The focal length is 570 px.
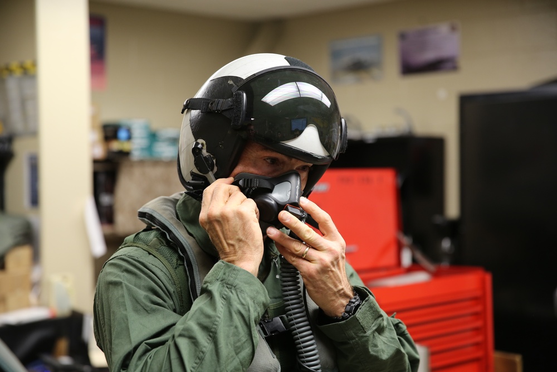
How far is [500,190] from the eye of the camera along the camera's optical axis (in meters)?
3.37

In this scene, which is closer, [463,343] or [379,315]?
[379,315]

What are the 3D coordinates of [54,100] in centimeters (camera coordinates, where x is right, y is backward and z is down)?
(-133, -338, -51)

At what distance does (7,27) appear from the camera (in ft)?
12.4

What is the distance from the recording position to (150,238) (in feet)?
3.92

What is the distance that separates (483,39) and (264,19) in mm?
2577

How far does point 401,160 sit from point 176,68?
2.86m

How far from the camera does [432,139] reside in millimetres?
5414

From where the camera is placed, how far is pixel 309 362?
1.21 metres

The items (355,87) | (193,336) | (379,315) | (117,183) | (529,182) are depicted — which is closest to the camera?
(193,336)

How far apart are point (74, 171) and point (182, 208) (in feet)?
8.01

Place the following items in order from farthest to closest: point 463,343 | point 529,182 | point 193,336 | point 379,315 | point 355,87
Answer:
point 355,87
point 529,182
point 463,343
point 379,315
point 193,336

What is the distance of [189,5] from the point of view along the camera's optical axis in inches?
240

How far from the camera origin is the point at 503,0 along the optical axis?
5301 millimetres

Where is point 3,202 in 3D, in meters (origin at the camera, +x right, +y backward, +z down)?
(-1.83, -3.79, 0.11)

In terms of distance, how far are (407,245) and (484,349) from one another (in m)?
0.57

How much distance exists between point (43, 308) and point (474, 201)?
2704 mm

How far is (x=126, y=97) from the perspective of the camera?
6172 millimetres

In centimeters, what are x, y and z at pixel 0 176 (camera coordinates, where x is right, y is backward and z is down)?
(-185, -380, -6)

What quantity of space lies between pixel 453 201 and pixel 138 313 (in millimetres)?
4956

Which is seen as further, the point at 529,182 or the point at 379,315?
the point at 529,182

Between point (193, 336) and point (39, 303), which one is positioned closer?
point (193, 336)

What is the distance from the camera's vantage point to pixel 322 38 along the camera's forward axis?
21.7ft
